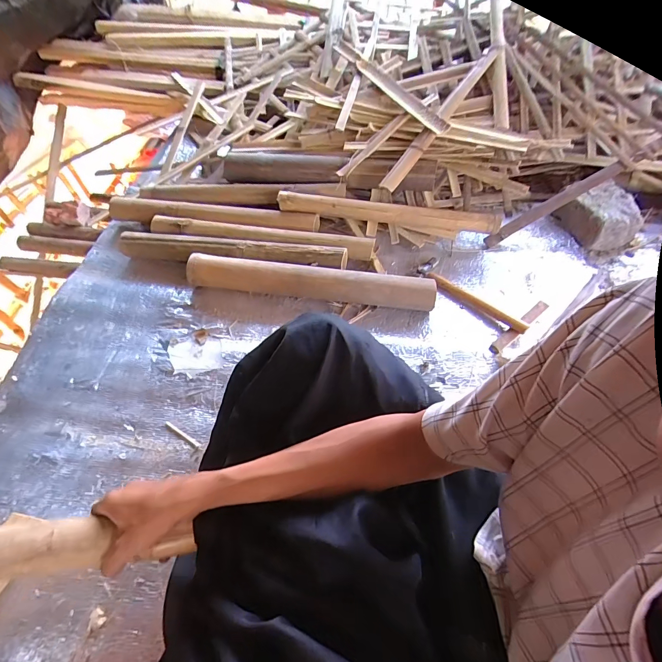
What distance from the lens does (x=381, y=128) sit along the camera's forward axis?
0.929 m

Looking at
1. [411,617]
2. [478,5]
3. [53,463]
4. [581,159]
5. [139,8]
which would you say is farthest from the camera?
[139,8]

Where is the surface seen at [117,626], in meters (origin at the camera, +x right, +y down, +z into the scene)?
(-0.282, 0.390, 0.493)

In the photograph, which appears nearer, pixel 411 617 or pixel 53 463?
pixel 411 617

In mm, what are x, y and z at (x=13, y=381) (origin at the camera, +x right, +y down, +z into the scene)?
(-585, 93, 688)

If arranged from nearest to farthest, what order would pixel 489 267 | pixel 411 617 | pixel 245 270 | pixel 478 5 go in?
1. pixel 411 617
2. pixel 245 270
3. pixel 489 267
4. pixel 478 5

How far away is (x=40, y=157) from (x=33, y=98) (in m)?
0.190

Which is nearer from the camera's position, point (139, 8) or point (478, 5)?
point (478, 5)

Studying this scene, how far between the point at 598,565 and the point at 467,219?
2.512 feet

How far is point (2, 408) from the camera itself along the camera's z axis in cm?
65.9

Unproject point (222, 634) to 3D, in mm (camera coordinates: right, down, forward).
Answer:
(-106, 297, 365)

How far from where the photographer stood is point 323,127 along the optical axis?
3.219ft

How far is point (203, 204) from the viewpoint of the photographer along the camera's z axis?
2.939 feet

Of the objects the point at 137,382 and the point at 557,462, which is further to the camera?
the point at 137,382

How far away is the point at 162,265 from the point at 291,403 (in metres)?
0.582

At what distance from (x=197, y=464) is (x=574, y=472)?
53.9 cm

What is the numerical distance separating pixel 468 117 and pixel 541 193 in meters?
0.352

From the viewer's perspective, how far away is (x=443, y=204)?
1002 mm

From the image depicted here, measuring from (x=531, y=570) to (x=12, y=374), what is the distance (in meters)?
0.897

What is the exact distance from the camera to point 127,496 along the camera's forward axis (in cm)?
43.8

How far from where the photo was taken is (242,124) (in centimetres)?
106.4

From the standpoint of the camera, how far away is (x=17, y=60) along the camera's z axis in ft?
3.848

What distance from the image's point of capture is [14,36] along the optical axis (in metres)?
1.086
